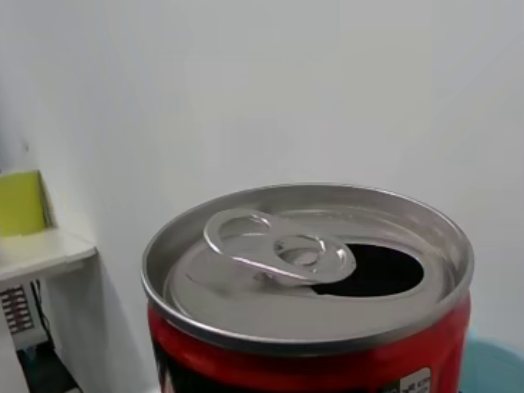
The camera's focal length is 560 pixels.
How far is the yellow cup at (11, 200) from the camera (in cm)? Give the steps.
True size: about 21.2 cm
Edge pixels: (9, 174), (16, 236)
Size in the image = sqrt((16 - 9)^2 + (236 - 174)^2) = 62 px
Depth = focal length * true size / size in the image = 560 * 21.2 / 62 = 191.5 cm
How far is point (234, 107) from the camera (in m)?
0.69
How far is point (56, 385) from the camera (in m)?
2.49
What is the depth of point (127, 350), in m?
1.47
